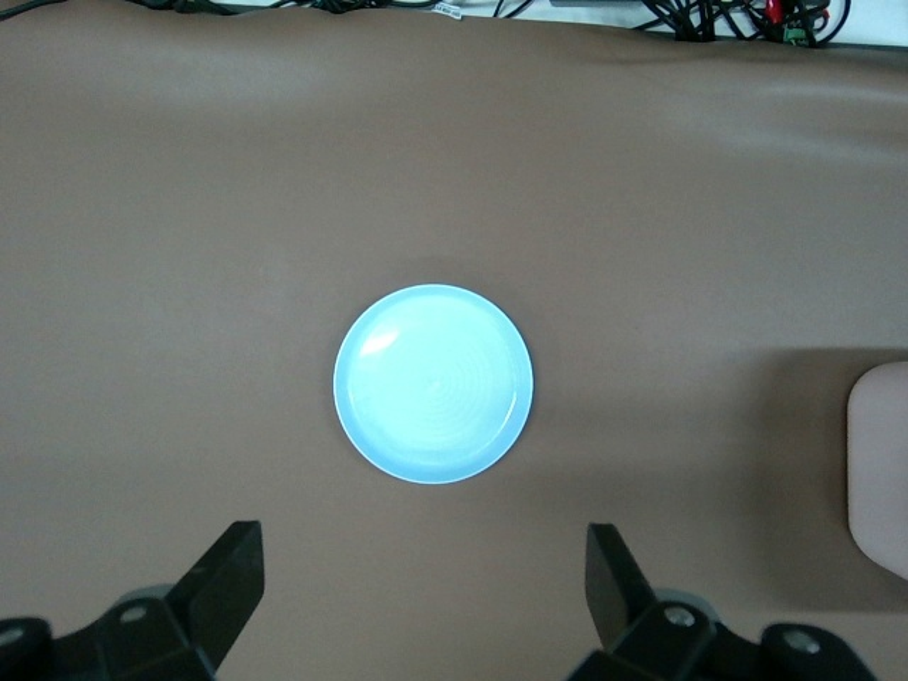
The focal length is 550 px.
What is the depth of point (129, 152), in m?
0.53
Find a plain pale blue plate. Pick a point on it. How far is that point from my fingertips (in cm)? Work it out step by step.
Where the fingertips would meet: pixel (424, 554), depth ≈ 16.4 cm
Plain pale blue plate: pixel (433, 369), depth ≈ 52.7 cm
Forward = object depth − fingertip depth = 52.7 − 16.4 = 36.3 cm
Right of the fingertips ≈ -1.4 cm
Down from the fingertips ≈ -4.0 cm
Straight-line distance = √(forward² + right² + down²) = √(36.3² + (-1.4)² + (-4.0)²) = 36.5 cm
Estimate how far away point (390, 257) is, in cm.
53.5
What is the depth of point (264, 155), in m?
0.54
